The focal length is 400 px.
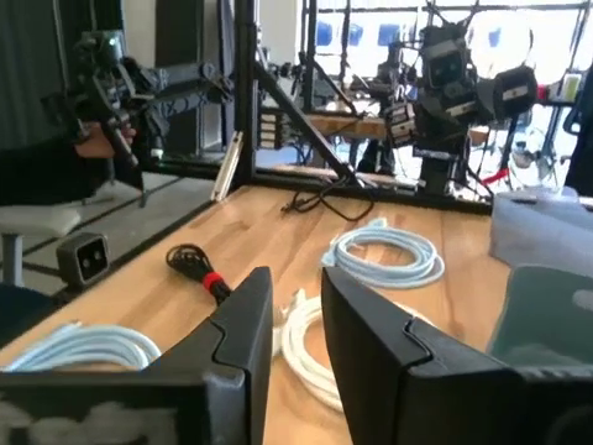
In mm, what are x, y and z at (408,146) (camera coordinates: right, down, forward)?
(156, -107, 580)

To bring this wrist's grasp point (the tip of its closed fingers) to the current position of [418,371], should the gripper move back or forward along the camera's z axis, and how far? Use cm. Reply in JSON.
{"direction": "back", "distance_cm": 4.8}

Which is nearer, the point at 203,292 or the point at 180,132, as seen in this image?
the point at 203,292

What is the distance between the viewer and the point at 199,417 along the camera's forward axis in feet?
0.116

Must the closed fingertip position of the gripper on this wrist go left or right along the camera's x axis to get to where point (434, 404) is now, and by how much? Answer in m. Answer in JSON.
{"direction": "right", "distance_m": 0.017}

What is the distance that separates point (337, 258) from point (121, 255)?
27.4 cm

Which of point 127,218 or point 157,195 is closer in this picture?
point 127,218

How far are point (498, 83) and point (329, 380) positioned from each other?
421 mm

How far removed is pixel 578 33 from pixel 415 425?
5129mm

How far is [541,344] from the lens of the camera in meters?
0.367

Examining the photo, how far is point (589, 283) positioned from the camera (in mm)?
346

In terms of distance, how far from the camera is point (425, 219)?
2.223 feet

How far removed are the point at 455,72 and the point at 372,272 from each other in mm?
286

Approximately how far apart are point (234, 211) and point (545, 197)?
46.0 cm

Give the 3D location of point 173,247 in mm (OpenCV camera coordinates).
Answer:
(-154, 31, 494)

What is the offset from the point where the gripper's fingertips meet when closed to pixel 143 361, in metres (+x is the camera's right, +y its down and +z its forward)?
(-0.122, 0.090, 0.196)

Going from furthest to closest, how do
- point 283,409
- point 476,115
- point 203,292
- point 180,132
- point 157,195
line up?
point 180,132
point 157,195
point 476,115
point 203,292
point 283,409

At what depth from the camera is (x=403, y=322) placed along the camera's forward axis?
0.252ft

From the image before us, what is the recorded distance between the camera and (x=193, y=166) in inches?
34.01

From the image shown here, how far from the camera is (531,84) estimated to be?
51.3cm

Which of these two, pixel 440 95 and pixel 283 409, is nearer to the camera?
pixel 283 409

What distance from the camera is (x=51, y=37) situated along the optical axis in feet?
8.673

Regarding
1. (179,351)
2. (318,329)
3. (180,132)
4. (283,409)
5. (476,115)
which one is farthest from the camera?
(180,132)

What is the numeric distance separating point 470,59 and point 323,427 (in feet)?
1.602

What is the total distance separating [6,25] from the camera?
2414mm

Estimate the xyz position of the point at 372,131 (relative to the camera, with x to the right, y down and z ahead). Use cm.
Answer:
(31.1, -37.7, 169.6)

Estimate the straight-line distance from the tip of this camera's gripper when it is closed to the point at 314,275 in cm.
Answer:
37.8
